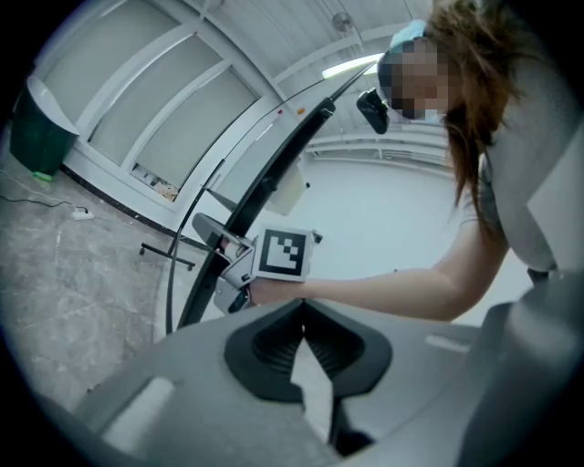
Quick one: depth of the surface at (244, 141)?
174.7 centimeters
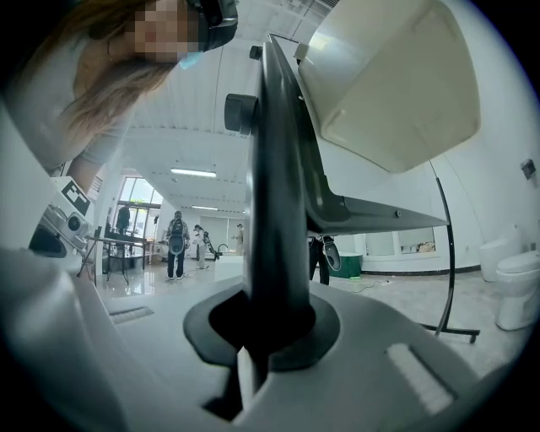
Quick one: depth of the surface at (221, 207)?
623.5 centimeters
